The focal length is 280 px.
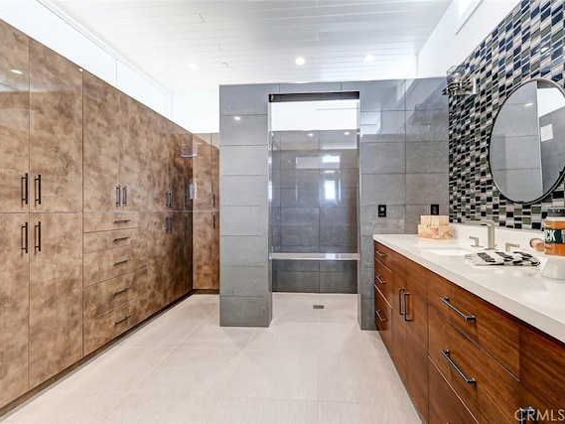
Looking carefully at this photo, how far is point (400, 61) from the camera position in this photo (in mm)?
3477

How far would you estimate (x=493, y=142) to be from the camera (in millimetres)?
1880

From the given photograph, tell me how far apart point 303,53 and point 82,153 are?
2568 mm

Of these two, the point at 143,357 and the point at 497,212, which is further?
the point at 143,357

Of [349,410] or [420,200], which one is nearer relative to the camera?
[349,410]

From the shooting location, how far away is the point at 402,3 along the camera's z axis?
252 cm

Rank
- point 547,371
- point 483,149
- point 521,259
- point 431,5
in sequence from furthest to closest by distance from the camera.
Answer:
1. point 431,5
2. point 483,149
3. point 521,259
4. point 547,371

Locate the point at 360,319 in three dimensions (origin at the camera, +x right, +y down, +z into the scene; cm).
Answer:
(79, 108, 281)

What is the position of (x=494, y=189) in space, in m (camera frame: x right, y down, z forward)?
(1.45, -0.16, 1.87)

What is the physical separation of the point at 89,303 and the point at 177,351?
0.80 meters

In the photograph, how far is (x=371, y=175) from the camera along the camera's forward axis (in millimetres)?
2808

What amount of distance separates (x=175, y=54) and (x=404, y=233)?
3388mm

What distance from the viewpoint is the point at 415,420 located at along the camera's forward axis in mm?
1578

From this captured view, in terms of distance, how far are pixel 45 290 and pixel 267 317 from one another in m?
1.82

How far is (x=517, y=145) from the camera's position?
5.38 ft

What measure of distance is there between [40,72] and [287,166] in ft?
9.43

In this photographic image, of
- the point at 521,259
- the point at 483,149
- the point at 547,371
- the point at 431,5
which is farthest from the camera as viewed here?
the point at 431,5

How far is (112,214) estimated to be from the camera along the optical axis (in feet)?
8.60

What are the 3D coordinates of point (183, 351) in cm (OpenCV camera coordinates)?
(-85, 120, 249)

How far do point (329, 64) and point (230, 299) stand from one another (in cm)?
310

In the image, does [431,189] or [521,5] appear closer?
[521,5]

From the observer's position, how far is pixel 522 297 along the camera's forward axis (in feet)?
2.45

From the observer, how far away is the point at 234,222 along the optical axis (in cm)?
300
